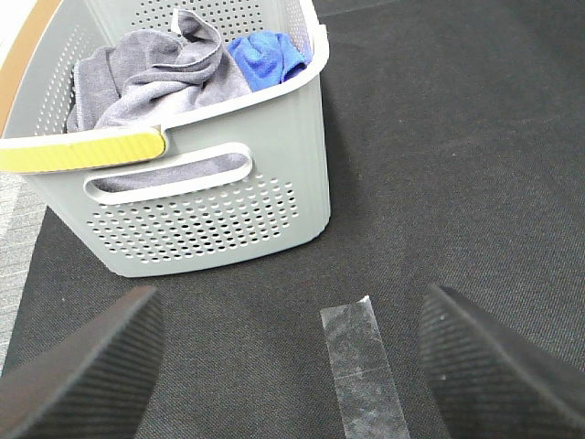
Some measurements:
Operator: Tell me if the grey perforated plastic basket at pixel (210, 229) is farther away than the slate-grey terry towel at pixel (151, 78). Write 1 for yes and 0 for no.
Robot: 0
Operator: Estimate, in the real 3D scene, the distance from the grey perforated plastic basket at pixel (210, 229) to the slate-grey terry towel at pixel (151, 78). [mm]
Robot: 200 millimetres.
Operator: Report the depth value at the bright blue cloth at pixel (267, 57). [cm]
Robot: 50.7 centimetres.
